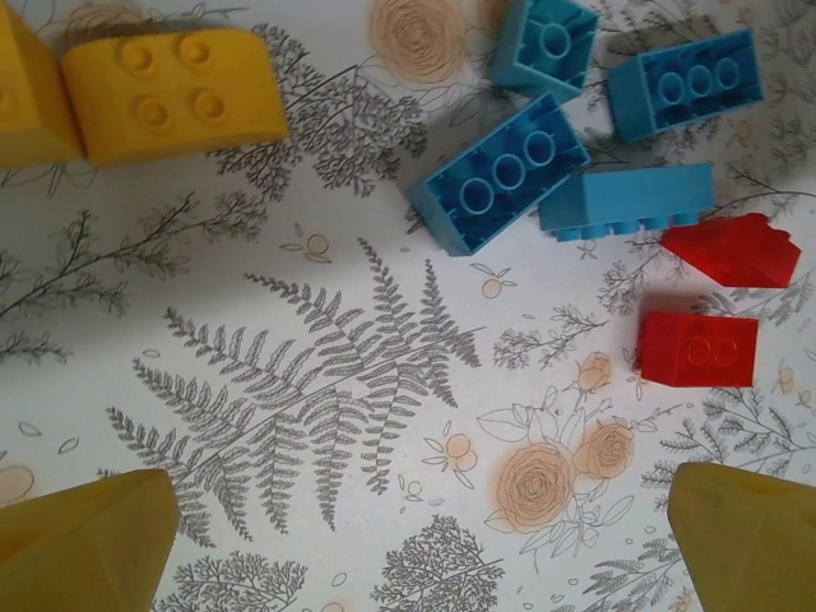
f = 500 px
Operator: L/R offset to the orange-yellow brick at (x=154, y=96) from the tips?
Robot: 78 mm to the left
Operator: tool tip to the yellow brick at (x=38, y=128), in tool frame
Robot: 95 mm to the left, 58 mm up, 60 mm forward
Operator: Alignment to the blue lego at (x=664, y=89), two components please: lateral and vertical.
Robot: 105 mm to the right, 63 mm up
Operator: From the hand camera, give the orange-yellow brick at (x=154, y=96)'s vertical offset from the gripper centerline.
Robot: 64 mm up
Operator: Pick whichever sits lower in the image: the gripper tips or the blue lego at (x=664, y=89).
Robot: the gripper tips
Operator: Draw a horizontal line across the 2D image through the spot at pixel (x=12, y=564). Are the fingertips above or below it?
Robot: above
